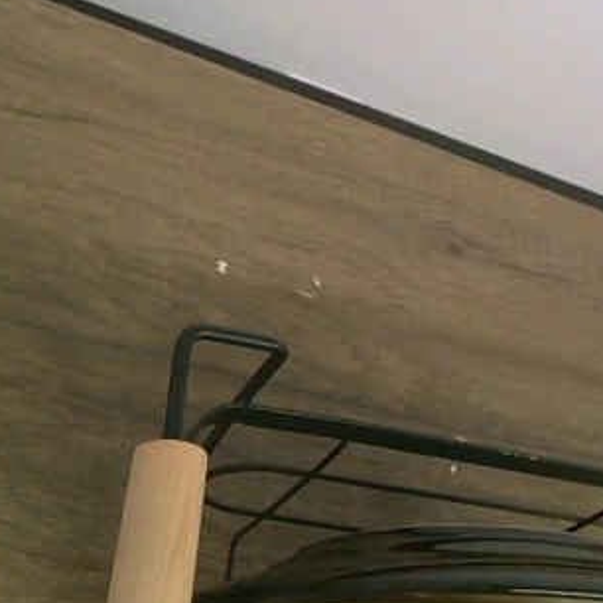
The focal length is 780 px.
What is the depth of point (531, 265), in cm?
57.6
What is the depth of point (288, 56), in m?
0.584
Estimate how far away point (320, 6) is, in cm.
54.9
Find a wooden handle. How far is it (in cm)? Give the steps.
Location: (152, 568)
Edges: (113, 570), (193, 582)
Apparent size = √((193 - 113)² + (582 - 570)²) = 81 px
Actual size ≈ 1.8 cm
Depth = focal length × actual size / apparent size = 780 × 1.8 / 81 = 17.3 cm
